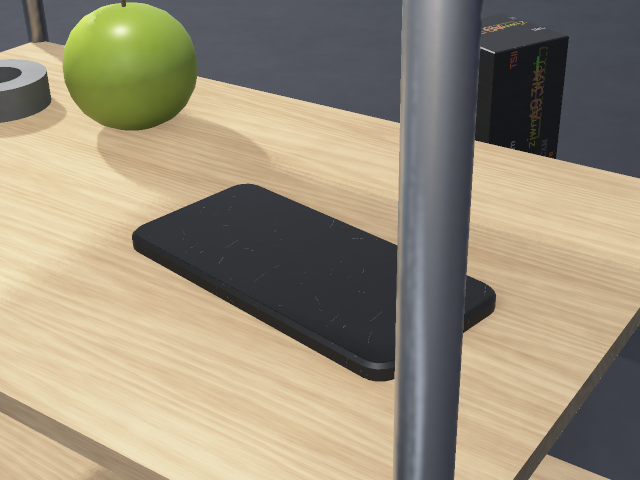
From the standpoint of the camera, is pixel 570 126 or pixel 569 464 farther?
pixel 570 126

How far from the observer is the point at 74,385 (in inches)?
13.59

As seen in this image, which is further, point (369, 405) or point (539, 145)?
point (539, 145)

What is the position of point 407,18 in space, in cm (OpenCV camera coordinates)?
(1.6, -4.1, 17.7)

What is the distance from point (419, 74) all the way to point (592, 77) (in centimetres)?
109.8

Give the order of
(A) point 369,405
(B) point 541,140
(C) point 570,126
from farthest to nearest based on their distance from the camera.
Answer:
(C) point 570,126 > (B) point 541,140 > (A) point 369,405

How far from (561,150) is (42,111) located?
0.607 m

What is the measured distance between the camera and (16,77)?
0.600 meters

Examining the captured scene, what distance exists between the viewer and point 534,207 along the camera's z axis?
0.459 meters

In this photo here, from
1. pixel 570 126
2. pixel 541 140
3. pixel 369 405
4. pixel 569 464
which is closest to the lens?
pixel 369 405

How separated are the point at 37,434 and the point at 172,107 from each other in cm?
23.7

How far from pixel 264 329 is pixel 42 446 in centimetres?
29.7

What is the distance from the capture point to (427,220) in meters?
0.193

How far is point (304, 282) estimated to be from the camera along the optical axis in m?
0.388

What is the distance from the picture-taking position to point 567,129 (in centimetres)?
106.9

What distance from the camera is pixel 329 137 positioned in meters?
0.539

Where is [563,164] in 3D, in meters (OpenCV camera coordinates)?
(0.126, -0.039, 0.501)

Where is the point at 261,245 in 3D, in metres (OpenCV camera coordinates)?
(-0.025, 0.002, 0.415)

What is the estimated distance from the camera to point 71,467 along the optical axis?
592 millimetres

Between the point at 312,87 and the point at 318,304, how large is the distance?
858 mm

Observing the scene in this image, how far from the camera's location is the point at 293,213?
1.447 feet

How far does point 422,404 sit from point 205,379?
0.482 ft
